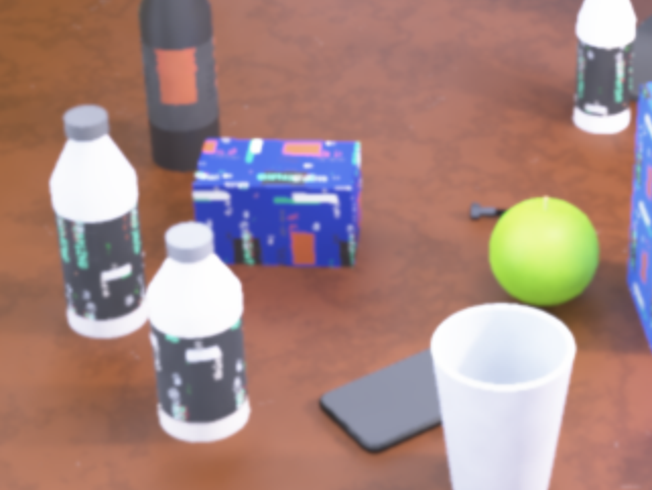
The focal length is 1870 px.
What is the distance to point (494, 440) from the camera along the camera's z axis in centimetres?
116.8

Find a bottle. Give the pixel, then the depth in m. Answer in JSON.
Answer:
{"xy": [198, 340], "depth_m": 1.241}

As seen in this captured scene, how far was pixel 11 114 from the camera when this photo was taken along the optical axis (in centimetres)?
167.9

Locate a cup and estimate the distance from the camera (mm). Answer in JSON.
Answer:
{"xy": [502, 419], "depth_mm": 1156}

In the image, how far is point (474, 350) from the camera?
1220 mm

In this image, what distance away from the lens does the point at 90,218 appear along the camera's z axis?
1335 mm

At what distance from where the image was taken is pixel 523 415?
1.16 metres

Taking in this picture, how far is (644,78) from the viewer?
1679 millimetres

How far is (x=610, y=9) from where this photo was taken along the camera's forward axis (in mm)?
1561
